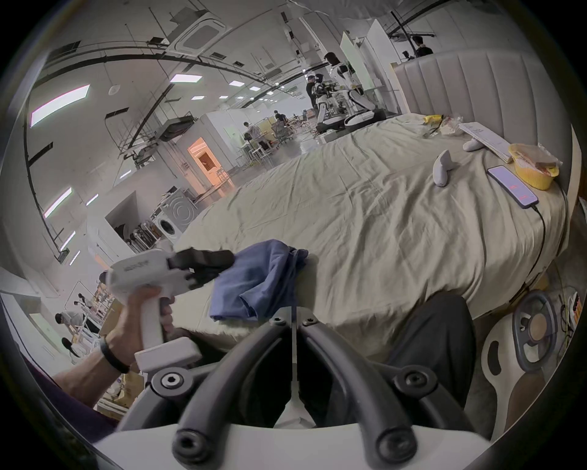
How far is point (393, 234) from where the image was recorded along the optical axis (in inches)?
11.62

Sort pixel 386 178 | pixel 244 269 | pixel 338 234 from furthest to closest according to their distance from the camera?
1. pixel 386 178
2. pixel 338 234
3. pixel 244 269

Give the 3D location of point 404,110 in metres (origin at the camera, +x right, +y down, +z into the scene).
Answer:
(2.031, -2.287, 2.224)

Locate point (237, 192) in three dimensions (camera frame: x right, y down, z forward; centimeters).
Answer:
(-41.1, -31.4, 120.7)

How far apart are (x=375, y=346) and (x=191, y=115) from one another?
8734 mm

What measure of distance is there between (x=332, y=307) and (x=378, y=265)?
0.342ft

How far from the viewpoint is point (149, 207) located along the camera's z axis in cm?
547.2

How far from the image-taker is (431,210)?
278mm

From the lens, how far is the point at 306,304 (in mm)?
282

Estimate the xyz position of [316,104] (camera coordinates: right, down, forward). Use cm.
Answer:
(54.1, -310.5, 334.2)

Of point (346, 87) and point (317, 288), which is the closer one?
point (317, 288)

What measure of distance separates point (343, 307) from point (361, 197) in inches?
11.68

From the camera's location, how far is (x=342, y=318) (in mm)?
232

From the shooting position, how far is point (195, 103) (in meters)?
5.309

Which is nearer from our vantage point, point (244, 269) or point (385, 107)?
point (244, 269)

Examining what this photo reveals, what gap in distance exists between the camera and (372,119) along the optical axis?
2.167m

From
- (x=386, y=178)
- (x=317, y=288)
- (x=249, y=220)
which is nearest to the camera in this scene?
(x=317, y=288)

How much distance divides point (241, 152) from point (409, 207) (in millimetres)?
7600

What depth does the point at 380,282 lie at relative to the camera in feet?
0.796

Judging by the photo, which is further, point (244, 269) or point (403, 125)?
point (403, 125)

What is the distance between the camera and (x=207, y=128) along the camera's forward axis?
576.2 cm

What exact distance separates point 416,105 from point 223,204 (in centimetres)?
146.3

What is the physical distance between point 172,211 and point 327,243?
289.1 centimetres
